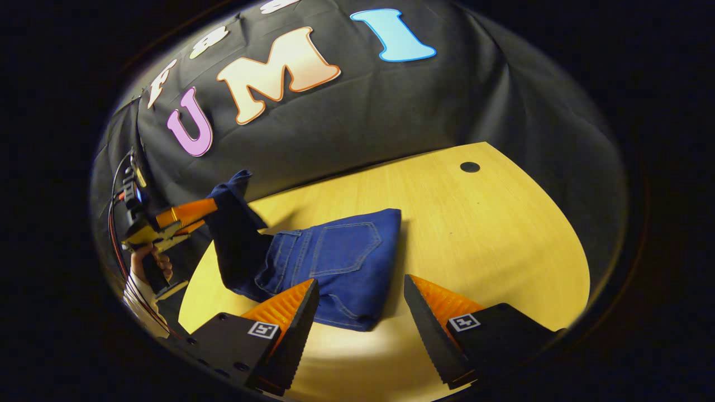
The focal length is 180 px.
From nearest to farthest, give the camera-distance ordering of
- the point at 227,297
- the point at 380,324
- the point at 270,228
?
the point at 380,324, the point at 227,297, the point at 270,228

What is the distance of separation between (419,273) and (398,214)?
0.413 ft

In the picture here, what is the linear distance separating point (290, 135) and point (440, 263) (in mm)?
560

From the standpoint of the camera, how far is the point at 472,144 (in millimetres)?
500

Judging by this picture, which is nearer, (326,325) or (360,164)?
(326,325)

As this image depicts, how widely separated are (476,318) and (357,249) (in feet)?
0.73

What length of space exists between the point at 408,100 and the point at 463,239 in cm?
44.2

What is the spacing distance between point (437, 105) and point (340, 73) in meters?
0.30

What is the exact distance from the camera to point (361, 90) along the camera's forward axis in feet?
1.34

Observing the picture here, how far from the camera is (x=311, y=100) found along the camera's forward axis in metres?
0.43

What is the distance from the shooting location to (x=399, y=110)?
0.45 m

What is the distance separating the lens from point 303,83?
385 mm

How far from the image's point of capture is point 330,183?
614mm

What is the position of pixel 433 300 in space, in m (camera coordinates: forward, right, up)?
(0.098, 0.051, -0.073)

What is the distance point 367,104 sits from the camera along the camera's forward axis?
17.18 inches

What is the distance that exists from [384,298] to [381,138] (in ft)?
1.60

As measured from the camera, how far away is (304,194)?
62.6 cm

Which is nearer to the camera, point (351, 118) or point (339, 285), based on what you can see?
point (339, 285)

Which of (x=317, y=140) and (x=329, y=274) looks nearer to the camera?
(x=329, y=274)

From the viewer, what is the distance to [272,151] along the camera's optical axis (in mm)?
538

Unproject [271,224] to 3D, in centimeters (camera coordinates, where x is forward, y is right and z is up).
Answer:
(55.5, -29.3, -7.4)

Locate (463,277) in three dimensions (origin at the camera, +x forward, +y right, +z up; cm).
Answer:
(22.4, 16.4, -12.8)

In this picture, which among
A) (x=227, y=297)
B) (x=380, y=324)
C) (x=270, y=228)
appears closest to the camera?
(x=380, y=324)
